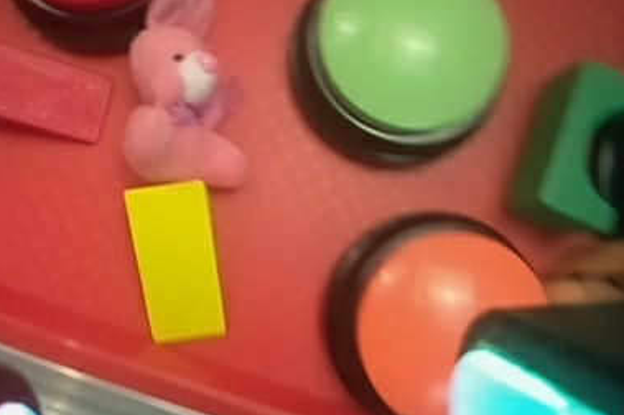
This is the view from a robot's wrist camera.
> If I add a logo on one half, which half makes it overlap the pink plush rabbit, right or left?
left
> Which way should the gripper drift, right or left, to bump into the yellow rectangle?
left
